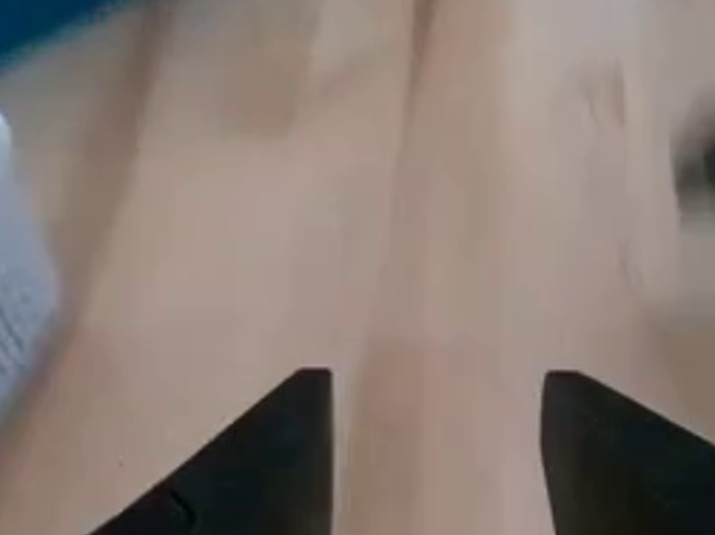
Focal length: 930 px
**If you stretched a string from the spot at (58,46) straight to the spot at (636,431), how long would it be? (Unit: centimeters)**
about 42.9 centimeters

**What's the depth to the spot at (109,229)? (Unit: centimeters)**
about 36.9 centimeters

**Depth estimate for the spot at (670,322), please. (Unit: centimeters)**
about 30.9 centimeters

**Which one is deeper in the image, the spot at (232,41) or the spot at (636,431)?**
the spot at (232,41)

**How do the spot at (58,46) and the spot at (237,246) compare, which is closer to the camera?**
the spot at (237,246)

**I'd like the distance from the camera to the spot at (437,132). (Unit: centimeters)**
about 38.4 centimeters

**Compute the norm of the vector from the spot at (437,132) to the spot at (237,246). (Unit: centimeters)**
about 9.7 centimeters

